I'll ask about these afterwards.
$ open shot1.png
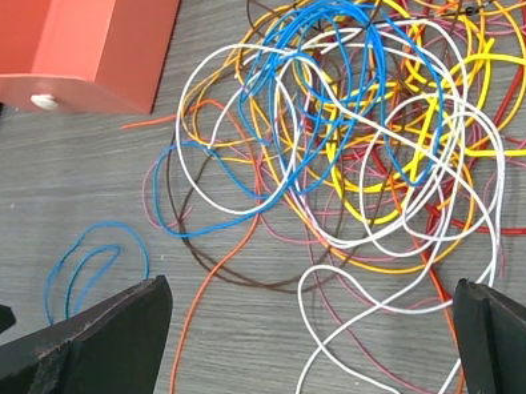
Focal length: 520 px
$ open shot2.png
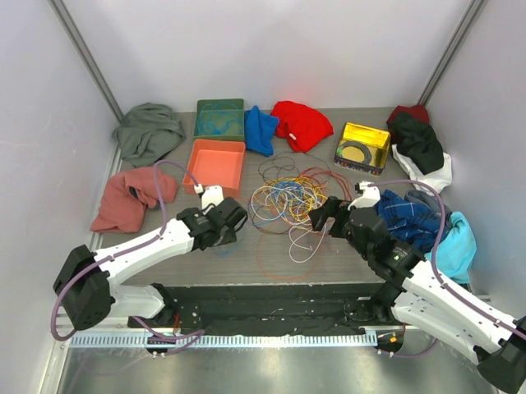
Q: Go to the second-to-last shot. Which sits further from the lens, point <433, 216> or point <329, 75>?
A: Point <329, 75>.
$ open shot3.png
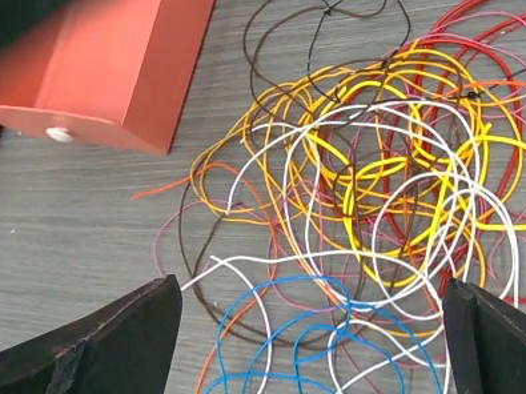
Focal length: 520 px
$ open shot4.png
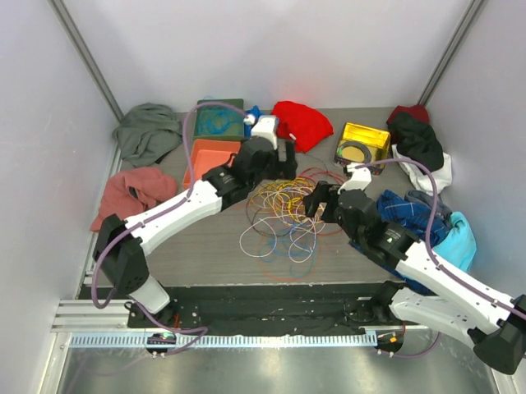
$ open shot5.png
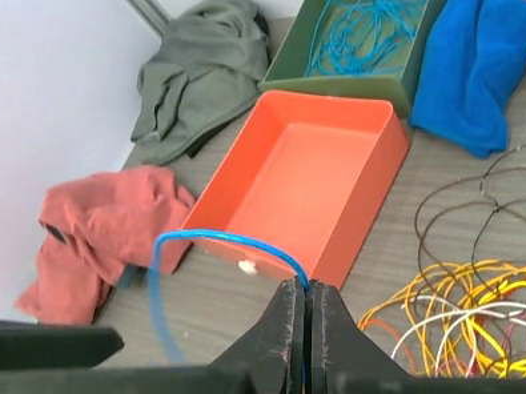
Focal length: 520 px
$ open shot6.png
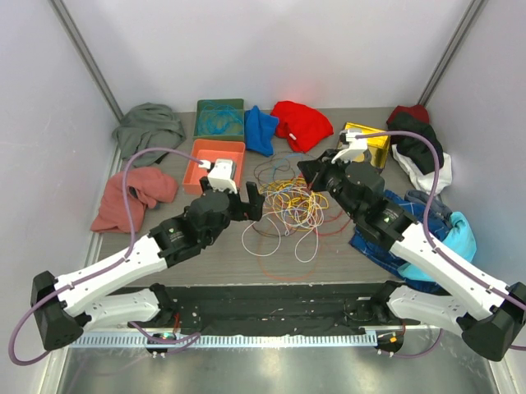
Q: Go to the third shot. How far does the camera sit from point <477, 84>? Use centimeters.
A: 31.7cm.
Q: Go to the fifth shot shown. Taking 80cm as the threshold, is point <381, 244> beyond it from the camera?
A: No.
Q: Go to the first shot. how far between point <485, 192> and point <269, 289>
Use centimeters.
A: 14.6cm.
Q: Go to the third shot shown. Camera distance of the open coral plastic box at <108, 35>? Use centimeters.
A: 52.4cm.
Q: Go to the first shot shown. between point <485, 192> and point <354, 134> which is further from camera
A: Point <354, 134>.
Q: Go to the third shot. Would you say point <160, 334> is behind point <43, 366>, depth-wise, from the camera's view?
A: Yes.
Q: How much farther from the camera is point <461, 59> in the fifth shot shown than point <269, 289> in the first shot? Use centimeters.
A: 16.3cm.
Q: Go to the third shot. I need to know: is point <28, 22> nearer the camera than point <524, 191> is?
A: Yes.
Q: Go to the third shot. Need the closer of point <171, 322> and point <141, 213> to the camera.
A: Point <171, 322>.
